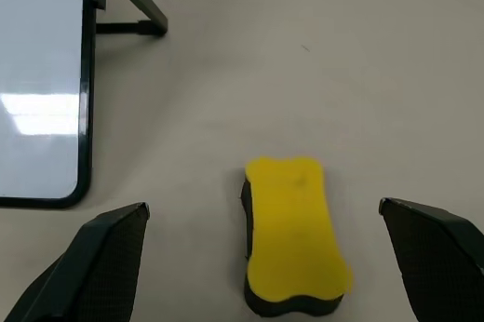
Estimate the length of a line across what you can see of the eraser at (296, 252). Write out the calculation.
Real size ≈ 6.7 cm
Edges: (294, 157), (298, 312)
Apparent size = √((298 - 294)² + (312 - 157)²) = 155 px
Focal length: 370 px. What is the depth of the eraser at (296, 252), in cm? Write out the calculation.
Distance = focal length · real size / apparent size = 370 · 6.7 / 155 = 16.0 cm
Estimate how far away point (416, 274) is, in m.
0.09
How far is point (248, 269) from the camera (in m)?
0.14
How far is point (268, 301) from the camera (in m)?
0.14
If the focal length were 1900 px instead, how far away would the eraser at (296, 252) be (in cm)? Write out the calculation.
Distance = focal length · real size / apparent size = 1900 · 6.7 / 155 = 82.1 cm
